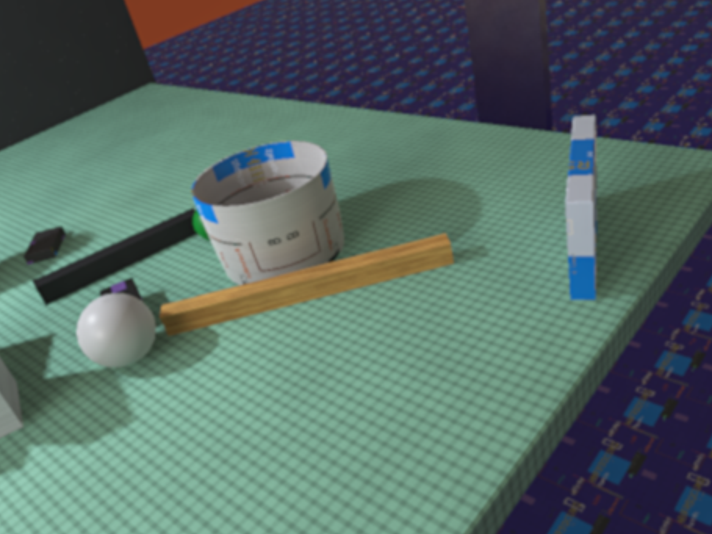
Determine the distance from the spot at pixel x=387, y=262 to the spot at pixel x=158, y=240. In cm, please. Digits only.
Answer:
25.8
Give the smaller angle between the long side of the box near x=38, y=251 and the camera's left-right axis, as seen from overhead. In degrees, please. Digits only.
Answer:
81
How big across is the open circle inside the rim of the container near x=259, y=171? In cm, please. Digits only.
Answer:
11.8
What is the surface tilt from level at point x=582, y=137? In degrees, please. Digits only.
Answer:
0
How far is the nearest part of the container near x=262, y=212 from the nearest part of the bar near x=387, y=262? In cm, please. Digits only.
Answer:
1.3
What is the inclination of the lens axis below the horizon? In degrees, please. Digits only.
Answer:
33
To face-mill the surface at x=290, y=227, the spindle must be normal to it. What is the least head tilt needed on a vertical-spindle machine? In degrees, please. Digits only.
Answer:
89
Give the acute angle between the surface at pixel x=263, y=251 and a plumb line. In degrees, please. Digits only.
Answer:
2
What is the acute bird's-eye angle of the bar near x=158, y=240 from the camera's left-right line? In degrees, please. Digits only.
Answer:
33
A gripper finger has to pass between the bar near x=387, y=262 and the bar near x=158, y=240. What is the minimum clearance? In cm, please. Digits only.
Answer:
12.9
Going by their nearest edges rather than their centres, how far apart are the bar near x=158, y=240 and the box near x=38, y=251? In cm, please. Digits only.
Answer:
7.3
